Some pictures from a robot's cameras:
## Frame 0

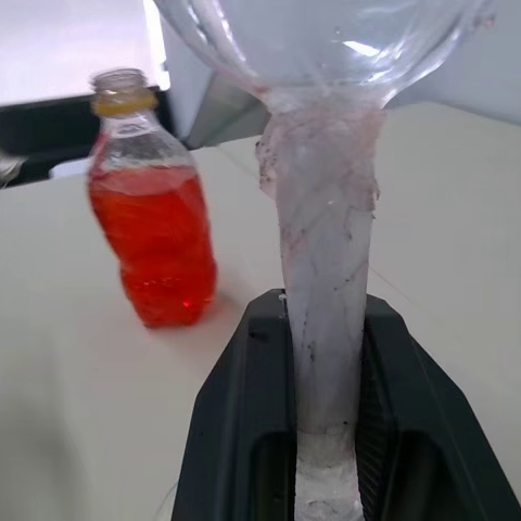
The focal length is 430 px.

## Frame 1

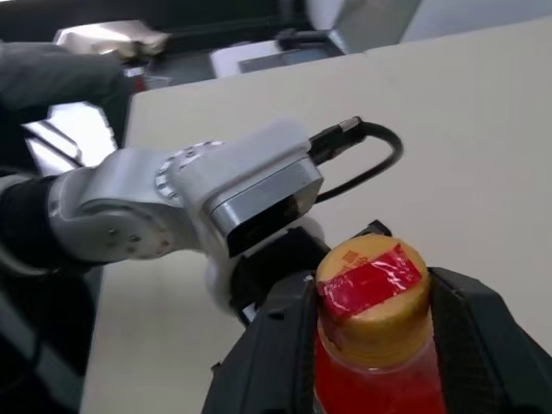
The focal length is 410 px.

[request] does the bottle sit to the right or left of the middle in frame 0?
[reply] left
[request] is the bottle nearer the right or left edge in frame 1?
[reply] right
